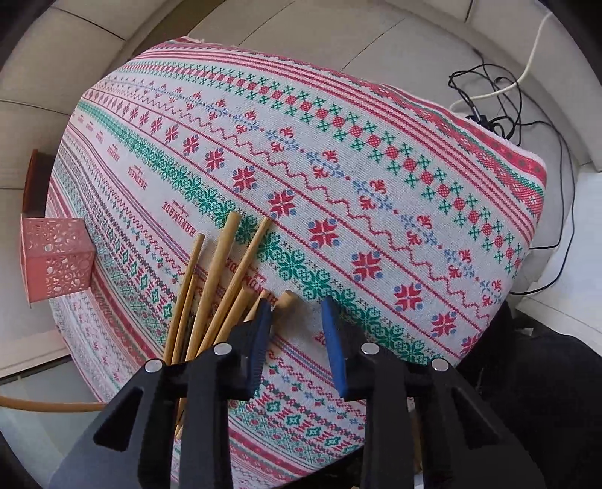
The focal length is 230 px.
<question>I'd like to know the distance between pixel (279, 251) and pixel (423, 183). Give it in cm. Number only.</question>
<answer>8.7</answer>
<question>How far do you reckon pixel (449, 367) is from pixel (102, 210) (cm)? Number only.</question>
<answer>30.5</answer>
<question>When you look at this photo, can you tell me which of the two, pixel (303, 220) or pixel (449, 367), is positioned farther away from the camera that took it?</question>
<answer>pixel (303, 220)</answer>
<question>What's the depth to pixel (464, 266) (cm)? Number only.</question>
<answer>10.0</answer>
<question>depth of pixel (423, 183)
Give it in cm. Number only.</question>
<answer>10.4</answer>
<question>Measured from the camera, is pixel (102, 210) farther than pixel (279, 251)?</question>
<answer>yes</answer>
